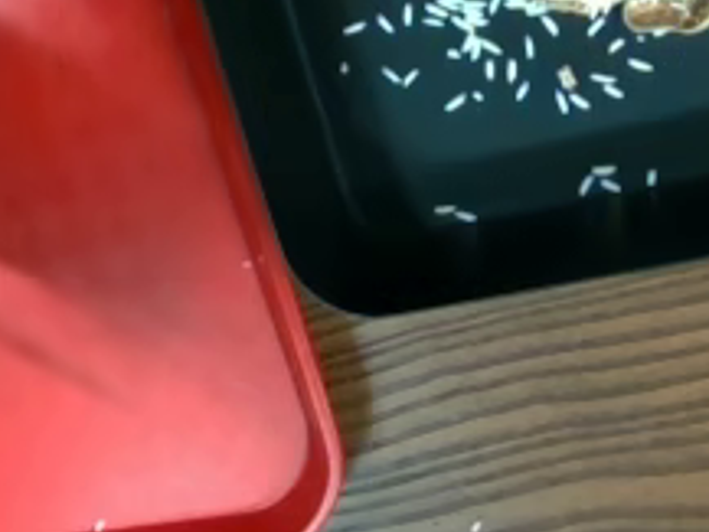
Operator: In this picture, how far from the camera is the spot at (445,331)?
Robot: About 338 mm.
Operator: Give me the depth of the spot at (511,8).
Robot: About 291 mm.
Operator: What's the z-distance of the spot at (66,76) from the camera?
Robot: About 330 mm.
